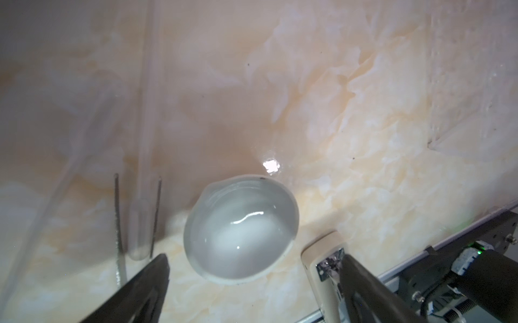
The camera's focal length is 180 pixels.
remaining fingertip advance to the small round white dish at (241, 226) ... 28 mm
